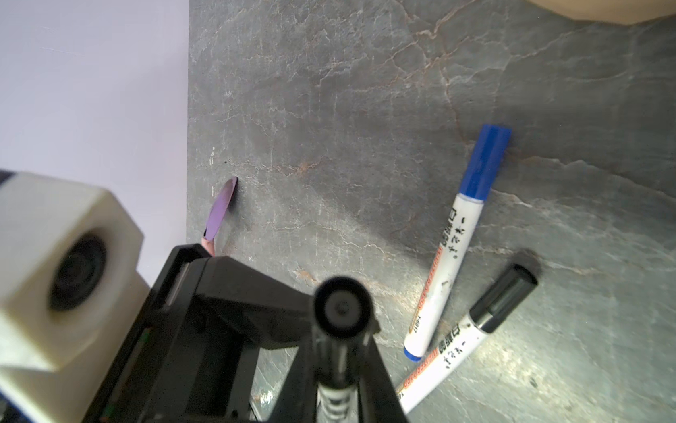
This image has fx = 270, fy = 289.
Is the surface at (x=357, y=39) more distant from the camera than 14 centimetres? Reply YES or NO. YES
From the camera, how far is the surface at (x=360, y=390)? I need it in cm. Approximately 7.0 centimetres
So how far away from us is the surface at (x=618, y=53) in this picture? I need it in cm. Approximately 10.2 centimetres
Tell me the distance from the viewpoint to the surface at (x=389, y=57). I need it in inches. Approximately 6.9 inches
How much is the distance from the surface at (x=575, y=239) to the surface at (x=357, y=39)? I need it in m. Approximately 0.175 metres
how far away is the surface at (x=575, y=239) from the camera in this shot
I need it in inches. Approximately 4.7 inches
